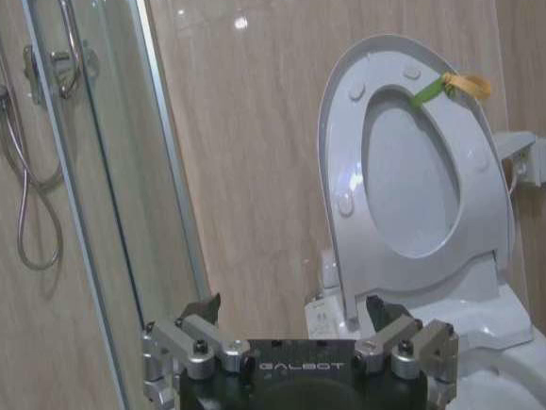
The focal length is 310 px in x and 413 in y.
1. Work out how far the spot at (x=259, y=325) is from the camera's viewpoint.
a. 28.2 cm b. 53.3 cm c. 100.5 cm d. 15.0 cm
c
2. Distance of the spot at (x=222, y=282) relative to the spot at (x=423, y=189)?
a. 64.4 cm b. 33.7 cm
a
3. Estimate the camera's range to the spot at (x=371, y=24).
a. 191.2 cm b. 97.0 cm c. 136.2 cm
b
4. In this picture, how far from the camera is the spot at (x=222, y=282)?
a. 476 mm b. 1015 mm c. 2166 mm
b
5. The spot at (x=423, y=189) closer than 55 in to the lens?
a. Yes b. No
a
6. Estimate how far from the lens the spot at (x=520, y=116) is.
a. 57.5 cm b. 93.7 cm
b
